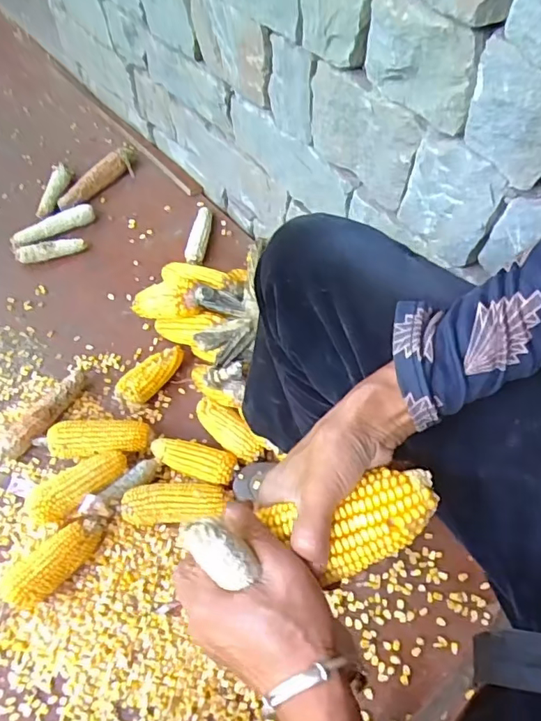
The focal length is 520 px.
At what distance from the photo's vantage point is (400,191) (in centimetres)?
67.6

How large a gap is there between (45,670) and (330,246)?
0.660 metres

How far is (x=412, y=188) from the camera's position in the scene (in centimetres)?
65.9

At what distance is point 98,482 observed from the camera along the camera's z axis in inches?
30.15

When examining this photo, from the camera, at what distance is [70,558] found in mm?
703

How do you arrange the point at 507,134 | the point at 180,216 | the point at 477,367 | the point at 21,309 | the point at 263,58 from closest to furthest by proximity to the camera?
the point at 477,367 → the point at 507,134 → the point at 263,58 → the point at 21,309 → the point at 180,216

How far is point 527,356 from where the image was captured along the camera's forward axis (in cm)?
33.6

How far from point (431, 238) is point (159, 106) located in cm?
67.9

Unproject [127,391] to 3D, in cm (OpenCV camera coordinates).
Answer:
(-23.2, 5.0, 84.7)

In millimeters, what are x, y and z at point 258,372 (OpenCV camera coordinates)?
(-13, 14, 580)

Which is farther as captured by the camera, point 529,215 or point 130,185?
point 130,185

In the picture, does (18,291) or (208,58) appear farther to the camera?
(18,291)

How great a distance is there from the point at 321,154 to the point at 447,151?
0.720ft

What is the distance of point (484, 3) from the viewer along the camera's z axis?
1.473ft

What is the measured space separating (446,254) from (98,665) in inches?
27.51

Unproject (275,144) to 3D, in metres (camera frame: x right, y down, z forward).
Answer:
(0.007, -0.347, 0.838)

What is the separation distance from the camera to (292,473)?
344 millimetres

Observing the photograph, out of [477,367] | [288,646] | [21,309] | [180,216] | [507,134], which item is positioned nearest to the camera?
[288,646]

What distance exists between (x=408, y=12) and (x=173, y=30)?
0.483 meters

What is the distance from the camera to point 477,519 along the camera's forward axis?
384mm

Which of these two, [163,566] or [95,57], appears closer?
[163,566]

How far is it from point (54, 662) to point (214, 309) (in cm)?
52.4

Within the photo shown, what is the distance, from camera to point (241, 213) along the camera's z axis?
3.517 ft
